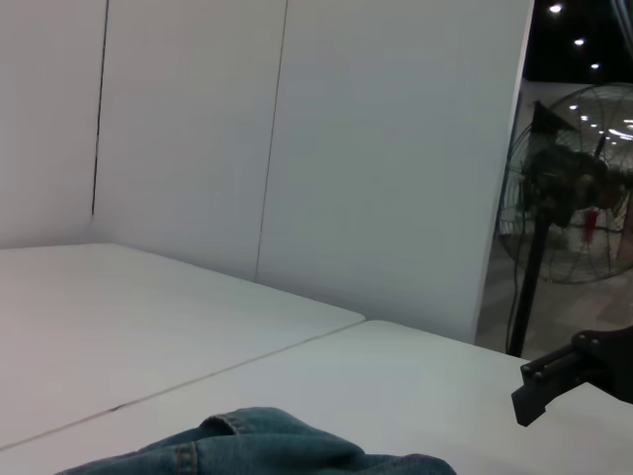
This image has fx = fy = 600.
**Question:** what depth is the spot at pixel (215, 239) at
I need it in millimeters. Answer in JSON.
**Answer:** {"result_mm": 1102}

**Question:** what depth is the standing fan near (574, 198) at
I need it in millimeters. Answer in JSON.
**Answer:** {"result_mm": 2192}

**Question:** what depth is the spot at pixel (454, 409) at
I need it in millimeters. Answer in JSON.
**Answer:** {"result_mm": 598}

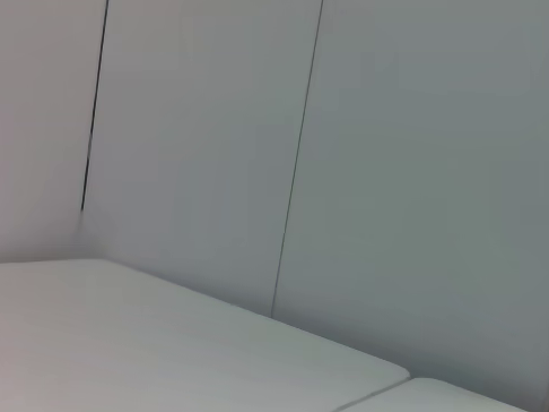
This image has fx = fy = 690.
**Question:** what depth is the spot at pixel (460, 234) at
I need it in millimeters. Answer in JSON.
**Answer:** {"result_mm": 839}

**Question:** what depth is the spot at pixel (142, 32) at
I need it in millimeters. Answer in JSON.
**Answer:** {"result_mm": 1130}

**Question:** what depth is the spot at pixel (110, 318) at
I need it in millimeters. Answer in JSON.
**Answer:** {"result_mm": 842}

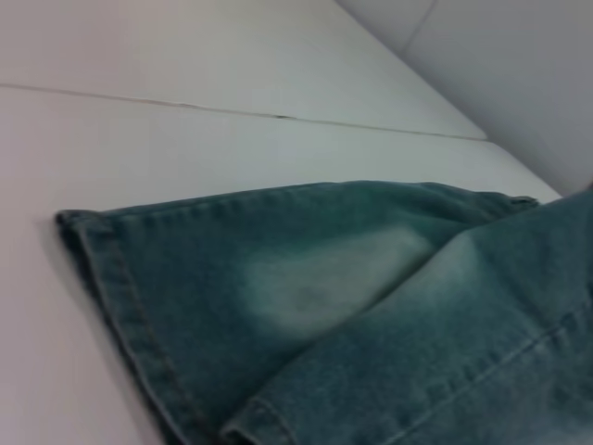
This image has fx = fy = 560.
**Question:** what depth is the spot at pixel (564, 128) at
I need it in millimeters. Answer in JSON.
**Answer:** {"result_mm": 865}

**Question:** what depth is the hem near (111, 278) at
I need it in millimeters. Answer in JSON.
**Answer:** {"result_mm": 274}

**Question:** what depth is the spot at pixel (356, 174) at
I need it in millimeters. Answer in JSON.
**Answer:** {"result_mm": 524}

